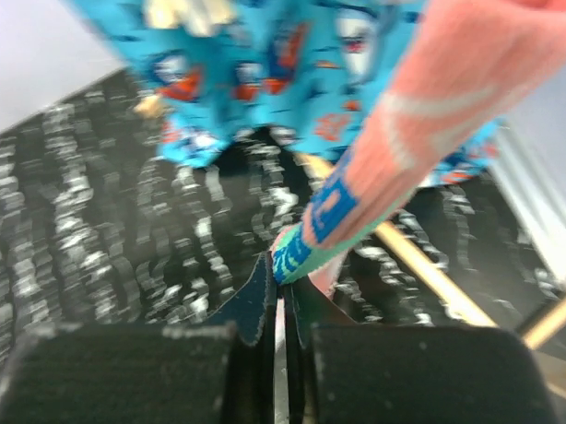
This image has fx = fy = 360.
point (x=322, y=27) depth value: 0.273 m
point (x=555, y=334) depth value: 0.390 m
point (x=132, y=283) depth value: 0.537 m
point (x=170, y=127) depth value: 0.582 m
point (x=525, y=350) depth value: 0.033 m
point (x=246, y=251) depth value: 0.505 m
